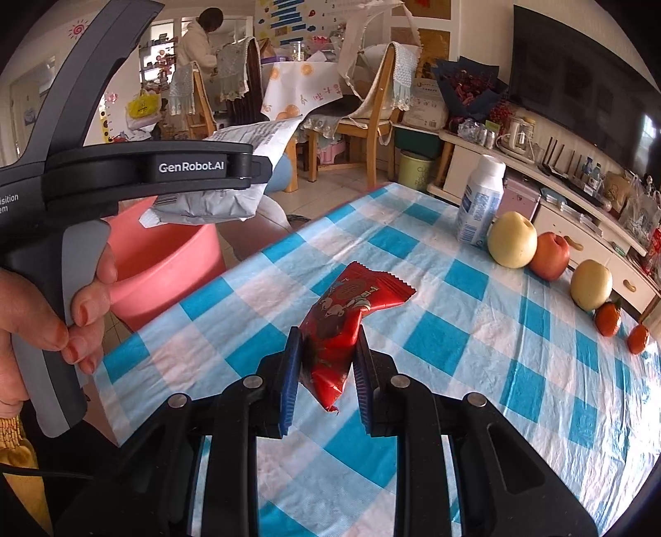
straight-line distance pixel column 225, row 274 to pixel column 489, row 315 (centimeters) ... 30.0
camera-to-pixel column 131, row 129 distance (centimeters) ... 193.4
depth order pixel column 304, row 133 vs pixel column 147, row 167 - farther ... pixel column 304, row 133
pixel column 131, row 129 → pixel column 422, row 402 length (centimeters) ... 340.2
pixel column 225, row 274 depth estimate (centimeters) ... 26.5
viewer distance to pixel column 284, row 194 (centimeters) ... 143.0
